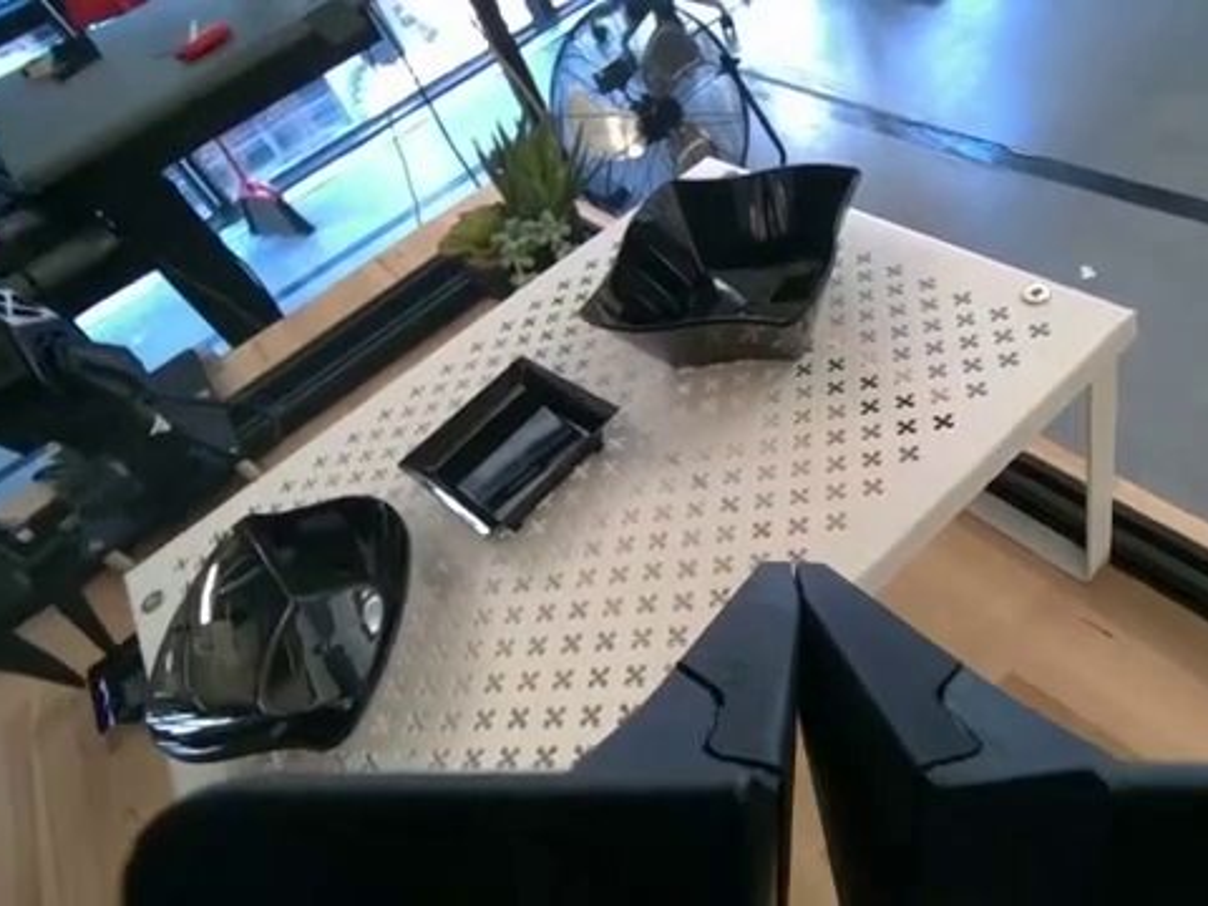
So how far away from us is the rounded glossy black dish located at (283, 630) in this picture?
~253 mm
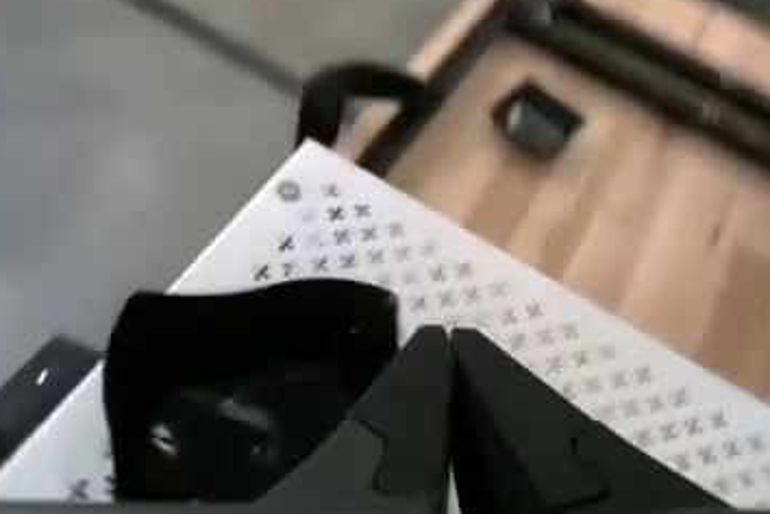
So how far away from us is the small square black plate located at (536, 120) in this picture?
~529 mm
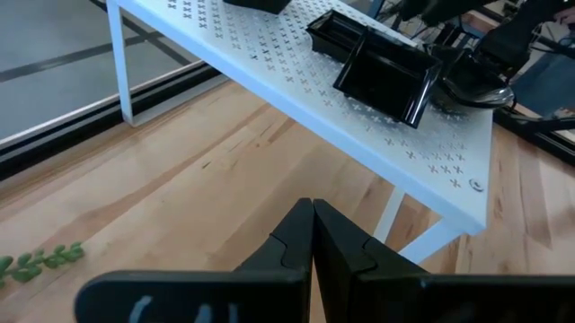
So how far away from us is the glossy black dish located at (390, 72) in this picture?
~213 mm
